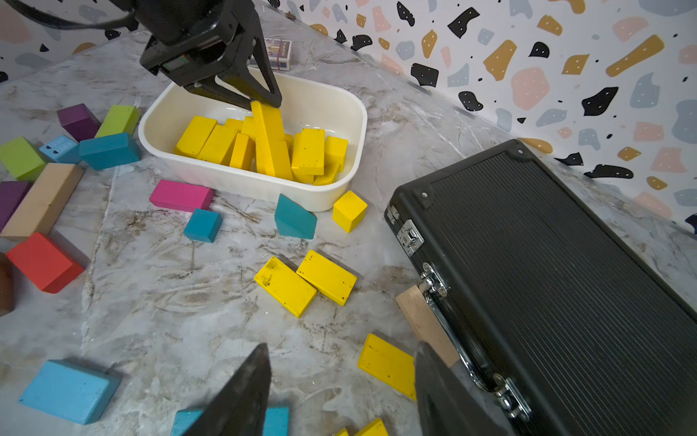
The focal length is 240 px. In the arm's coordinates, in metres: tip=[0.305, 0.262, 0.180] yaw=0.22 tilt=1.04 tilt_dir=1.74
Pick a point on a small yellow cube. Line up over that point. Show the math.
Small yellow cube: pixel (335, 146)
Going straight down, the gripper lands at: (329, 373)
Offset right in the image ~ -0.004 m
Offset up in the image ~ 0.240 m
Image right, in the arm's axes = (cos(yaw), sin(yaw)) = (cos(0.22), sin(0.22)) = (0.976, 0.218)
Image up, in the arm's axes = (-sin(yaw), cos(yaw)) = (-0.218, 0.976)
Move = offset right * image right + offset up * image up = -0.004 * (0.976, 0.218) + 0.240 * (-0.218, 0.976) = (-0.056, 0.233) m
New position = tip + move = (0.305, 0.262) + (-0.056, 0.233) = (0.249, 0.495) m
Distance to move = sqrt((-0.056)**2 + 0.233**2) = 0.240 m
Lined up before the move (within 0.02 m)? 0.240 >= 0.02, so no
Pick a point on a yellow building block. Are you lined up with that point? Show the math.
Yellow building block: pixel (386, 362)
Going straight down, the gripper lands at: (329, 373)
Offset right in the image ~ 0.052 m
Offset up in the image ~ 0.008 m
Image right, in the arm's axes = (cos(yaw), sin(yaw)) = (cos(0.22), sin(0.22)) = (0.976, 0.218)
Image up, in the arm's axes = (-sin(yaw), cos(yaw)) = (-0.218, 0.976)
Move = offset right * image right + offset up * image up = 0.052 * (0.976, 0.218) + 0.008 * (-0.218, 0.976) = (0.049, 0.019) m
New position = tip + move = (0.305, 0.262) + (0.049, 0.019) = (0.354, 0.281) m
Distance to move = sqrt(0.049**2 + 0.019**2) = 0.053 m
Lined up (within 0.02 m)? 0.053 >= 0.02, so no
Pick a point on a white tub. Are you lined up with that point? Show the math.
White tub: pixel (318, 105)
Going straight down, the gripper lands at: (329, 373)
Offset right in the image ~ -0.030 m
Offset up in the image ~ 0.303 m
Image right, in the arm's axes = (cos(yaw), sin(yaw)) = (cos(0.22), sin(0.22)) = (0.976, 0.218)
Image up, in the arm's axes = (-sin(yaw), cos(yaw)) = (-0.218, 0.976)
Move = offset right * image right + offset up * image up = -0.030 * (0.976, 0.218) + 0.303 * (-0.218, 0.976) = (-0.095, 0.289) m
New position = tip + move = (0.305, 0.262) + (-0.095, 0.289) = (0.210, 0.551) m
Distance to move = sqrt((-0.095)**2 + 0.289**2) = 0.304 m
Lined up (within 0.02 m)? 0.304 >= 0.02, so no
